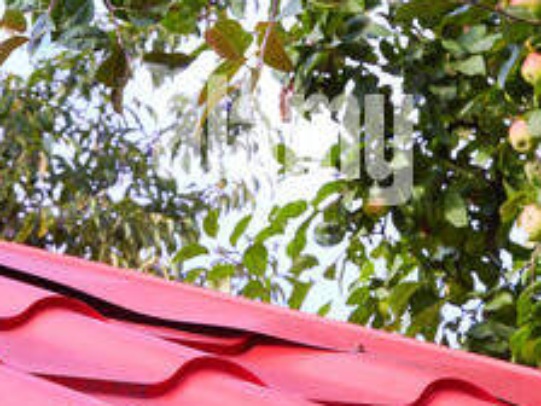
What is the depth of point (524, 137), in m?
3.023
